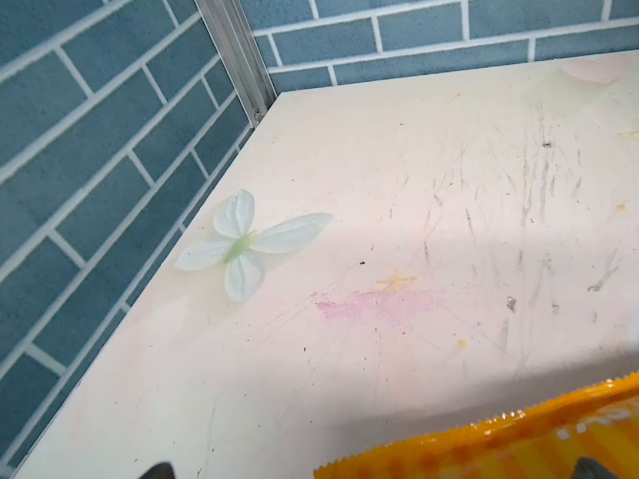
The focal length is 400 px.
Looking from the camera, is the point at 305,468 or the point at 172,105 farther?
the point at 172,105

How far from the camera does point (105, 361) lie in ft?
0.885

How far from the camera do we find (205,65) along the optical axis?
1.538ft

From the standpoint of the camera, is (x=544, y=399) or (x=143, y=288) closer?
(x=544, y=399)

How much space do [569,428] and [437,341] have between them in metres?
0.081

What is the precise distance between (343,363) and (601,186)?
0.190m

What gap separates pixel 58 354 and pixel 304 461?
241mm

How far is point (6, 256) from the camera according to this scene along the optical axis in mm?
302

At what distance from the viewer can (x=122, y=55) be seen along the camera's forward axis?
0.380 meters

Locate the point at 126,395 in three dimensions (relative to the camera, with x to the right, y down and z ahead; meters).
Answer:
(-0.110, 0.085, 0.247)

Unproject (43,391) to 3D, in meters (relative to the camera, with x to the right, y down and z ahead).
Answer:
(-0.200, 0.105, 0.320)

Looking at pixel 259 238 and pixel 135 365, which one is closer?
pixel 135 365

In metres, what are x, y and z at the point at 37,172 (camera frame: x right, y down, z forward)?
(-0.201, -0.046, 0.320)

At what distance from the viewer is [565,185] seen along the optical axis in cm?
23.9

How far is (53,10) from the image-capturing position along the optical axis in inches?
12.94

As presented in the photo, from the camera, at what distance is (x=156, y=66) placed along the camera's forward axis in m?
0.413

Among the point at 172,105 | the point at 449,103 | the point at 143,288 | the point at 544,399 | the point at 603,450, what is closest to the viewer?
the point at 603,450

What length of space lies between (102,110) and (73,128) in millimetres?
31

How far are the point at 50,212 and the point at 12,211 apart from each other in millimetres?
24

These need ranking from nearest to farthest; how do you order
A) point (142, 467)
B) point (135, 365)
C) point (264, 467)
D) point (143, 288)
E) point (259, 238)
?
point (264, 467)
point (142, 467)
point (135, 365)
point (259, 238)
point (143, 288)

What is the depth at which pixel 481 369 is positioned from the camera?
180 mm

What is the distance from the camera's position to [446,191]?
0.272 meters

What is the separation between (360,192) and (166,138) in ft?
0.740
